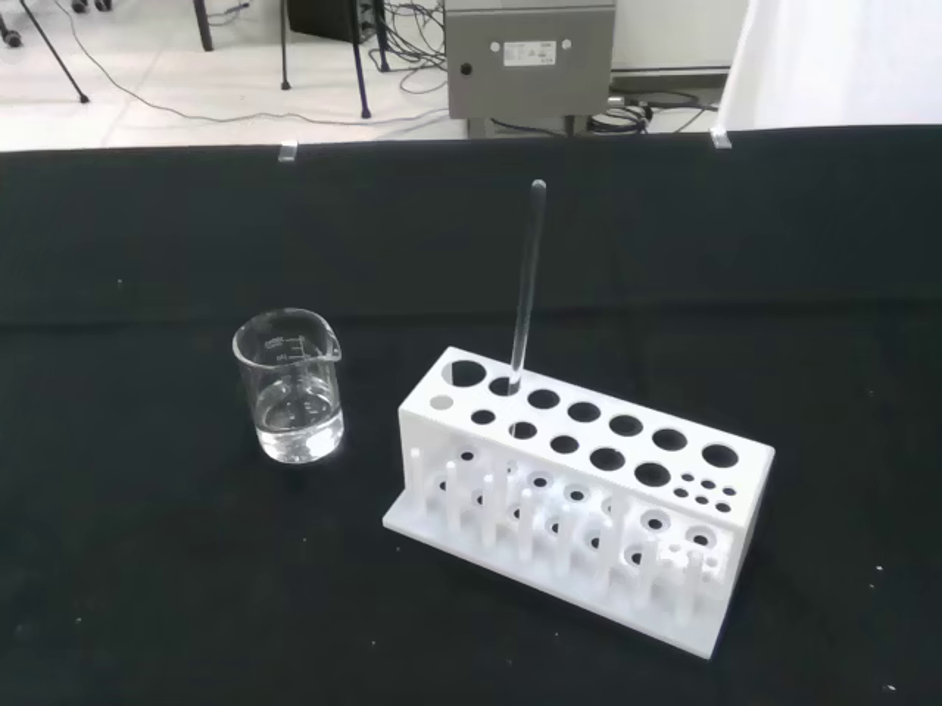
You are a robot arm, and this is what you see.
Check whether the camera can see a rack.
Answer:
yes
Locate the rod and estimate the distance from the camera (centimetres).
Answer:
526,281, 53.5 cm
